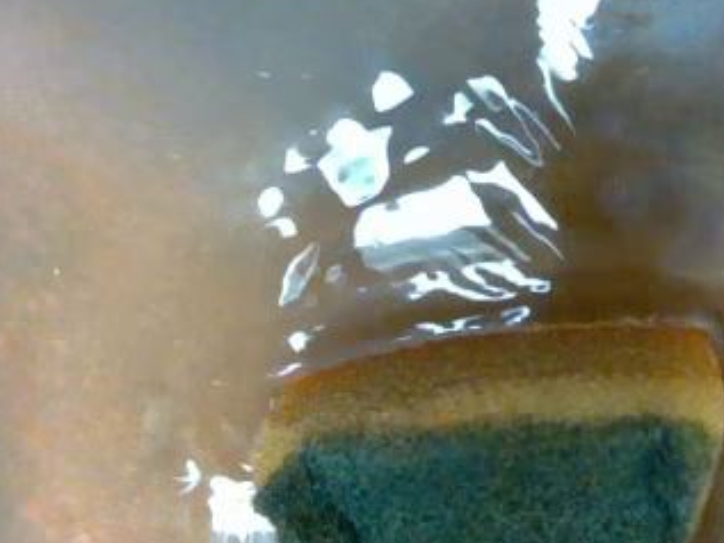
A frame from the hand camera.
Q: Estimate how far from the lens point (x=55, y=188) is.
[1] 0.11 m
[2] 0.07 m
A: [1]
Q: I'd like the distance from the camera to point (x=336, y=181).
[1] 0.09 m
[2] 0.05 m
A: [1]
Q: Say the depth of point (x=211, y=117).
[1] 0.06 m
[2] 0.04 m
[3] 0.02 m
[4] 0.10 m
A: [4]
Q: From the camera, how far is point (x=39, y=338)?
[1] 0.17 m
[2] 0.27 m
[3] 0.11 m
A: [3]
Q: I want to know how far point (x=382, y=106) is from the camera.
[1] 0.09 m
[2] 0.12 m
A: [1]
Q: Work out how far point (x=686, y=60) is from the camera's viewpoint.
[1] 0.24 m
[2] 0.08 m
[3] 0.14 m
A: [2]
